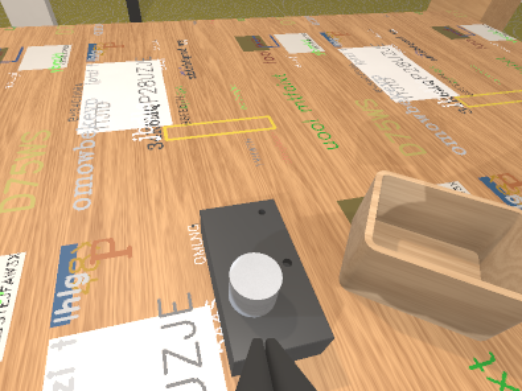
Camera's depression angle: 45°
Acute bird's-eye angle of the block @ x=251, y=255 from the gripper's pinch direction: 76°
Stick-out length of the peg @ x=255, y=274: 22 mm
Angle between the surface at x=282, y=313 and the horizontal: 0°
